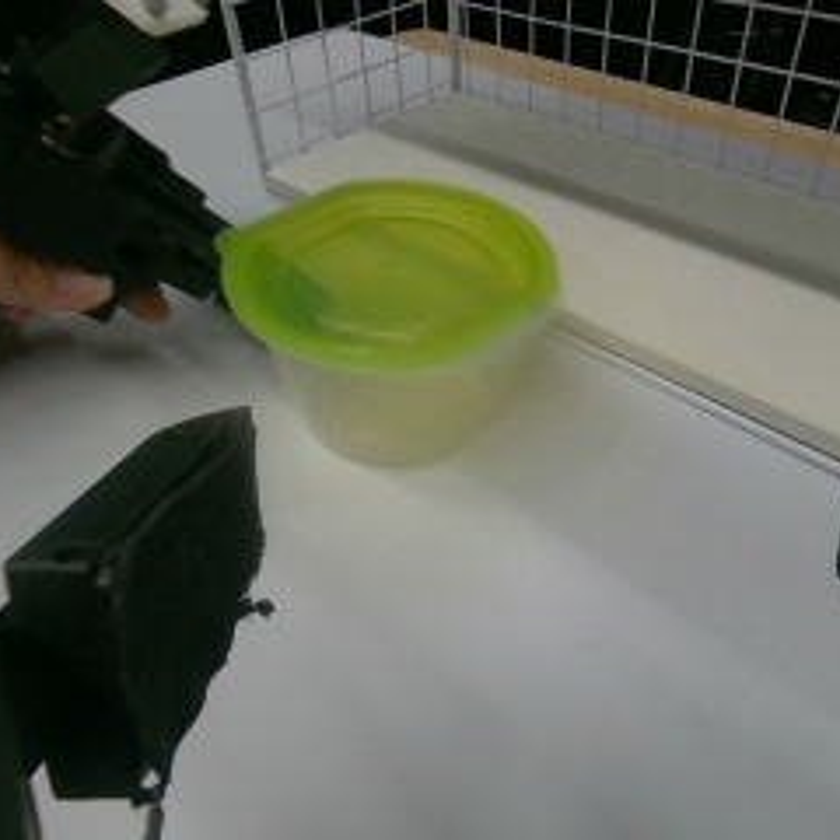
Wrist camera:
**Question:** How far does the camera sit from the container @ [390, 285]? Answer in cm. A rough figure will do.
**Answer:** 28 centimeters

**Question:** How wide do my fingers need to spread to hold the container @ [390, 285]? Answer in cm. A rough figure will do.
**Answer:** 11 centimeters

